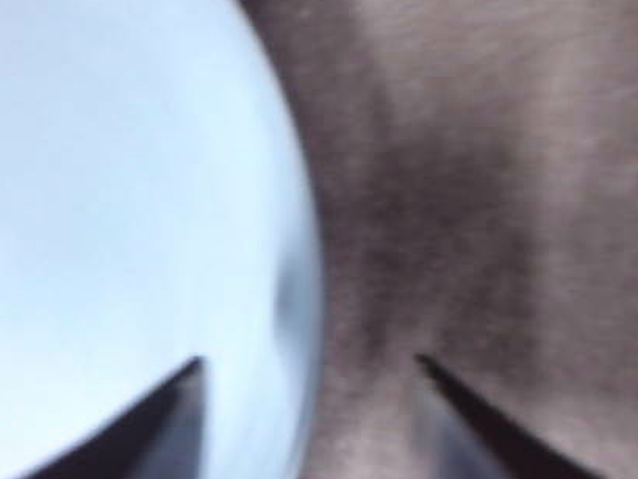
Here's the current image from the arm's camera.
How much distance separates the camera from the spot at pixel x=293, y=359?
The spot at pixel x=293, y=359 sits about 0.152 metres away.
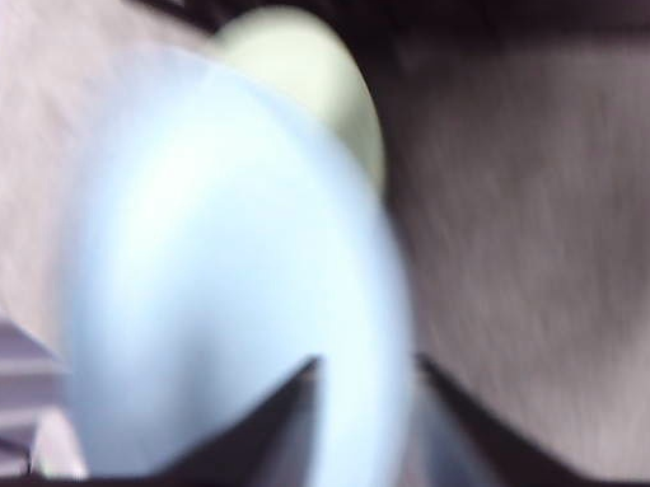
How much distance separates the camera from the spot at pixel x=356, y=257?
The spot at pixel x=356, y=257 sits about 0.191 metres away.
